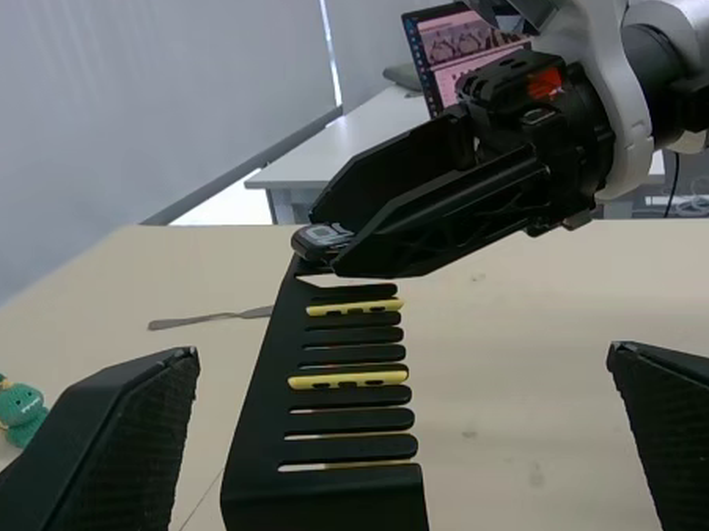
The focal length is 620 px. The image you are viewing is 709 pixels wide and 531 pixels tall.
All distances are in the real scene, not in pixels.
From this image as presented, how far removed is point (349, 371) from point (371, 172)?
95 millimetres

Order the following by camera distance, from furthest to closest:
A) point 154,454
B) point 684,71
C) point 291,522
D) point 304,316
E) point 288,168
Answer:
point 288,168 → point 684,71 → point 304,316 → point 291,522 → point 154,454

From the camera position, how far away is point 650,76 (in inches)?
8.63

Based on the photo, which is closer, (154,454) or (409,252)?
(154,454)

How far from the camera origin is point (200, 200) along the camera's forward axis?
1.14 meters

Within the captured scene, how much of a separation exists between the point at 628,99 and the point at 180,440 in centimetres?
17.7

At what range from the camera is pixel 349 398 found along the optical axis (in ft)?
0.51

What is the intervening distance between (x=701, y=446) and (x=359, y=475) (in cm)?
8.0

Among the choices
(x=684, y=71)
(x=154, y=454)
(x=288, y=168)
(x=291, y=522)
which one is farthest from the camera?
(x=288, y=168)

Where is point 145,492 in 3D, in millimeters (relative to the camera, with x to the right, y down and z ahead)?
(-27, 29, 77)

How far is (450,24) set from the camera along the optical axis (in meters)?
1.04

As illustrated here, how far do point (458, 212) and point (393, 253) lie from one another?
23 mm

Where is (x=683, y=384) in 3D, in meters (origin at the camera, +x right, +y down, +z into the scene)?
(0.043, 0.016, 0.080)

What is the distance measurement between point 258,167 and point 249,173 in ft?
0.13

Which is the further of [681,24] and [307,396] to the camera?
[681,24]

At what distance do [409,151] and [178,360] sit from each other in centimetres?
16.1

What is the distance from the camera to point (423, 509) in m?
0.14

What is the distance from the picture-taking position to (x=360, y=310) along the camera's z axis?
0.18 m

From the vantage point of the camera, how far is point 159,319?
60.4 cm

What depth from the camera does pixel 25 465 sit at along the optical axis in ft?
0.20

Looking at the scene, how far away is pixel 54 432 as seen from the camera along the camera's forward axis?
68mm

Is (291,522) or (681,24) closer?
(291,522)

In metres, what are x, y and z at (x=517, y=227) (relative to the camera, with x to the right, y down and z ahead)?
(0.053, -0.012, 0.205)
